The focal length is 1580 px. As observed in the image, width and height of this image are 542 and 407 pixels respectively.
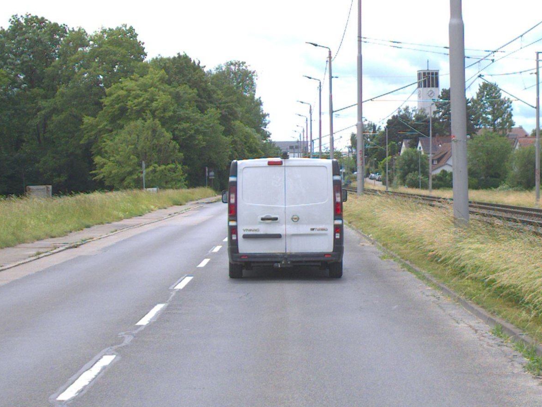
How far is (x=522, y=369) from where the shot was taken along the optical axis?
42.5 ft

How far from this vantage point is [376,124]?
56147mm

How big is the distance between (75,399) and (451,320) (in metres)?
7.15

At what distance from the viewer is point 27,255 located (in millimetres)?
33175

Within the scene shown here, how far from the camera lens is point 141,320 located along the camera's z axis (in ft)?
56.9

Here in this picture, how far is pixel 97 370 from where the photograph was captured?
12.8 meters

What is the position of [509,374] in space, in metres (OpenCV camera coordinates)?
(1.91, 1.36, 12.63)

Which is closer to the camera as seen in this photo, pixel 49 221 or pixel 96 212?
pixel 49 221

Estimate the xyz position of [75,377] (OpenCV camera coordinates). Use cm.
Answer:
(-154, 136, 1251)

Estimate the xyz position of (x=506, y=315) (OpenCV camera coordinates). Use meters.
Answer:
(2.57, 1.22, 17.22)

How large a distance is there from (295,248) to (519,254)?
757cm

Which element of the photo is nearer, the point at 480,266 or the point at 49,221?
the point at 480,266

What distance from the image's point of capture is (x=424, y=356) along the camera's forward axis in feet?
46.3

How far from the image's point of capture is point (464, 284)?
21.8 m

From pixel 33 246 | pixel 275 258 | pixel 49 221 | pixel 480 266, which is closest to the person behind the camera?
pixel 480 266

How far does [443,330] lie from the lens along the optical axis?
1647 centimetres

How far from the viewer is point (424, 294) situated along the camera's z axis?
70.1 feet

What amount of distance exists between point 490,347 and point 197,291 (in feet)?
26.3

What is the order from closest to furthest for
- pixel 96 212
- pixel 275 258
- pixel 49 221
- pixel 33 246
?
pixel 275 258 → pixel 33 246 → pixel 49 221 → pixel 96 212

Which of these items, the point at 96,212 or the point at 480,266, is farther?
the point at 96,212

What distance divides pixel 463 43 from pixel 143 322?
27.3ft

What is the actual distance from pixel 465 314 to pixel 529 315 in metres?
1.62

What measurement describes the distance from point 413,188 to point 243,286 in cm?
1883
